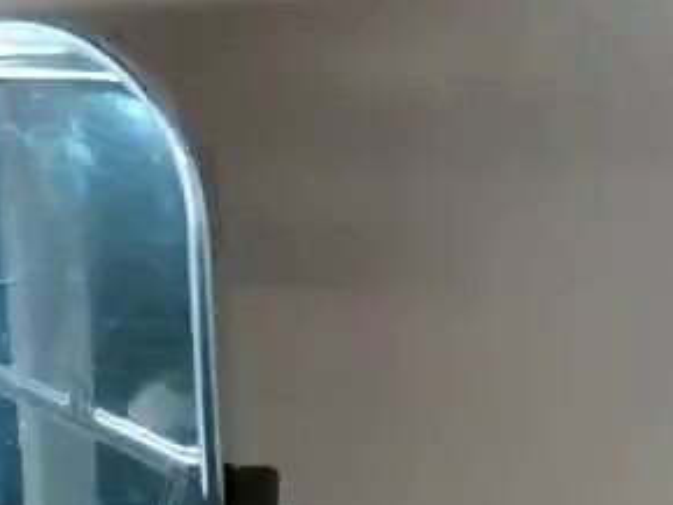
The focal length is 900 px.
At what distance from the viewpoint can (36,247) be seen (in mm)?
144

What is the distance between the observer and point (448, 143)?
12.42 inches

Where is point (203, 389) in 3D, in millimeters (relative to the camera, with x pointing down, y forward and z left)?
(18, 117, 17)

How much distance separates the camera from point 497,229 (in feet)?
1.062

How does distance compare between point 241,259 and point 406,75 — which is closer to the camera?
point 406,75

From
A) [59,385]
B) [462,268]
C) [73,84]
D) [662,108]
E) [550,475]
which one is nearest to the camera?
[73,84]

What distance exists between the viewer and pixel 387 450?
367 mm

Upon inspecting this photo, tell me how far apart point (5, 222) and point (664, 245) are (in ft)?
0.777

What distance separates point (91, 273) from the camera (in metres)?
0.141

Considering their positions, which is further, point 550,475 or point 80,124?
point 550,475

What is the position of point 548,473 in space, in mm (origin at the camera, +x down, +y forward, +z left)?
(84, 356, -80)

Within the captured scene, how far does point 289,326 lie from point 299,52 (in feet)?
0.354

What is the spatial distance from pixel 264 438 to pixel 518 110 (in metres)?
0.170

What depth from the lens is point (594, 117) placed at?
0.302 metres

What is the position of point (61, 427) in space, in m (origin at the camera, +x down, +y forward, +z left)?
(0.030, 0.153, 0.047)

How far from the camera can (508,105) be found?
30.7cm

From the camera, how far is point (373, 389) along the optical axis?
0.358 m

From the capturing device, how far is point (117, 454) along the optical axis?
151 mm

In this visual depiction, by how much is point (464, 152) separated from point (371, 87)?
40 millimetres

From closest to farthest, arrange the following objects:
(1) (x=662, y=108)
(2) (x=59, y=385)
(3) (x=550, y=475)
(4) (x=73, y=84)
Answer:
(4) (x=73, y=84) < (2) (x=59, y=385) < (1) (x=662, y=108) < (3) (x=550, y=475)

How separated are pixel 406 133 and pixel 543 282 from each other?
7.2 cm

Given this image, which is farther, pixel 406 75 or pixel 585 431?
pixel 585 431

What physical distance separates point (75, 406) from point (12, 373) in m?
0.013
